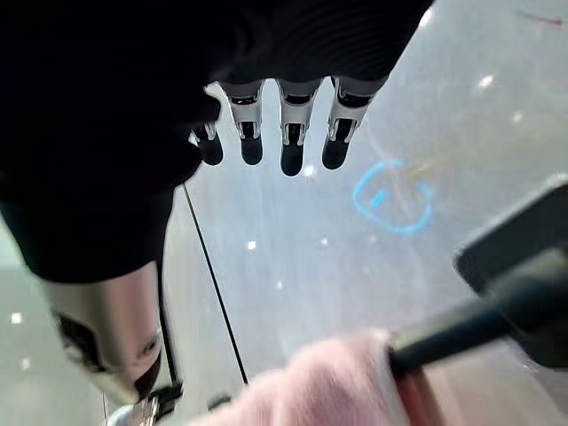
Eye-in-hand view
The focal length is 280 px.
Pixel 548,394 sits 14.2 cm from the camera.
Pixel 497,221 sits 16.0 cm from the camera.
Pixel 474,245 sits 10.1 cm from the camera.
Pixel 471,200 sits 17.3 cm from the camera.
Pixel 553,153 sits 14.3 cm from the camera.
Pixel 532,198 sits 14.9 cm from the camera.
